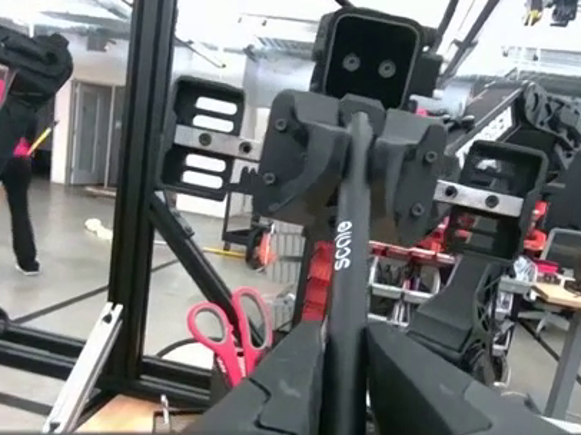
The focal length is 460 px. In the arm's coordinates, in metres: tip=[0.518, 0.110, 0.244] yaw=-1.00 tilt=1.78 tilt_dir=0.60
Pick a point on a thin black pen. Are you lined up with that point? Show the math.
Thin black pen: at (341, 243)
Where the gripper would land if lowered straight down: (341, 338)
Offset right in the image ≈ -0.002 m
Offset up in the image ≈ 0.017 m
Image right, in the arm's axes = (cos(yaw), sin(yaw)) = (cos(-1.00), sin(-1.00)) = (0.540, -0.841)
Image up, in the arm's axes = (-sin(yaw), cos(yaw)) = (0.841, 0.540)
Move = offset right × image right + offset up × image up = -0.002 × (0.540, -0.841) + 0.017 × (0.841, 0.540) = (0.013, 0.011) m
New position = tip + move = (0.518, 0.110) + (0.013, 0.011) = (0.531, 0.121) m
Length of the move = √(0.013² + 0.011²) = 0.017 m
Lined up (within 0.02 m)? 0.017 < 0.02, so yes
